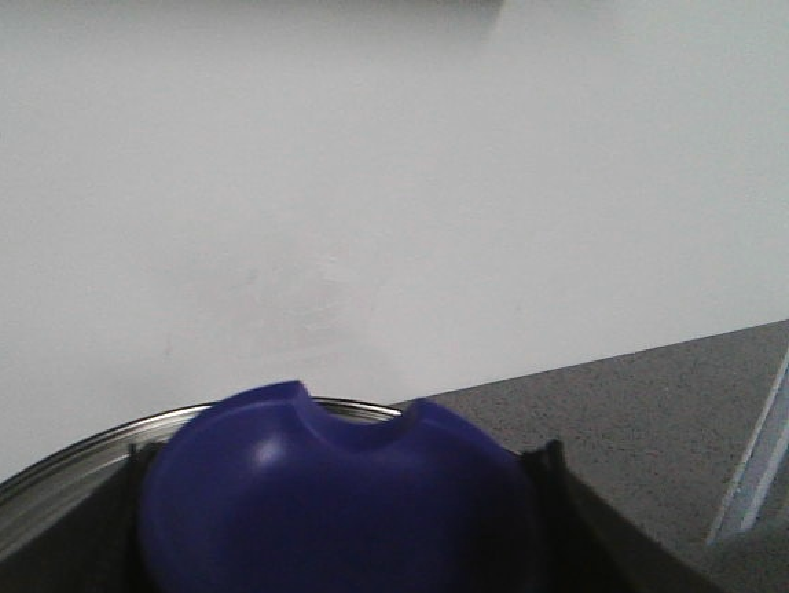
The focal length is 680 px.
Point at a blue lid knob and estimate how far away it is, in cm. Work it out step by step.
Pixel: (308, 535)
Endpoints: (139, 521), (536, 521)
Size in pixels = 536 - 139 = 397 px
Physical size ≈ 5.7 cm
Depth = focal length * physical size / size in pixels = 680 * 5.7 / 397 = 9.8 cm
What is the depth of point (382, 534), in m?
0.11
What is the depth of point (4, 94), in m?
0.28
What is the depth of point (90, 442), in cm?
21.5
